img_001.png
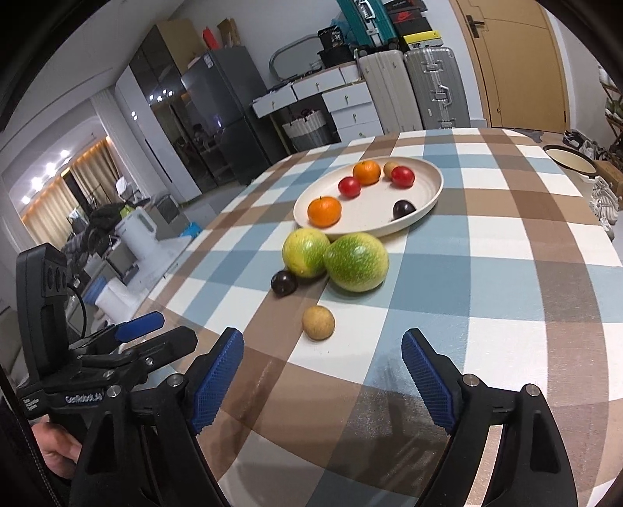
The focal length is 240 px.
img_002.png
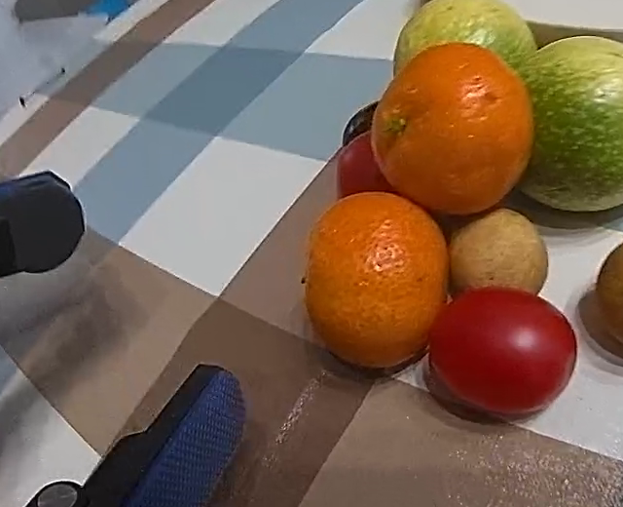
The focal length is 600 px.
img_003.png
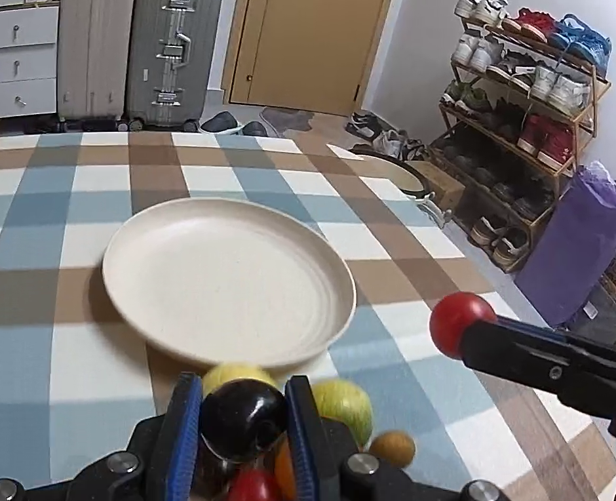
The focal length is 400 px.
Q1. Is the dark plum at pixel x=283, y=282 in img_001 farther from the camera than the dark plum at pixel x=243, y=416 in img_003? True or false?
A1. True.

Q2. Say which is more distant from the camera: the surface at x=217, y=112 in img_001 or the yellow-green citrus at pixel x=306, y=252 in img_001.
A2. The surface at x=217, y=112 in img_001.

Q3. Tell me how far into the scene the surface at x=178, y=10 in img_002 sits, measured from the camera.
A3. About 0.403 metres.

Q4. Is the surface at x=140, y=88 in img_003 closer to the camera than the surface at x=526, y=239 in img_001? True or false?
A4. False.

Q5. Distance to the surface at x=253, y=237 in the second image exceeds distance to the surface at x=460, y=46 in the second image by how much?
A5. About 0.075 metres.

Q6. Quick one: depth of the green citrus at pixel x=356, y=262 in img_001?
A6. About 0.179 metres.

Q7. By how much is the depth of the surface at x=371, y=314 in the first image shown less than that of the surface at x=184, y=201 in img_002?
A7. 0.049 metres.

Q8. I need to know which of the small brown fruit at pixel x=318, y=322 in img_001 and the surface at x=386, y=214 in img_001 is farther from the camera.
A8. The surface at x=386, y=214 in img_001.

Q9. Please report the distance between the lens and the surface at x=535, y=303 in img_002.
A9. About 0.121 metres.

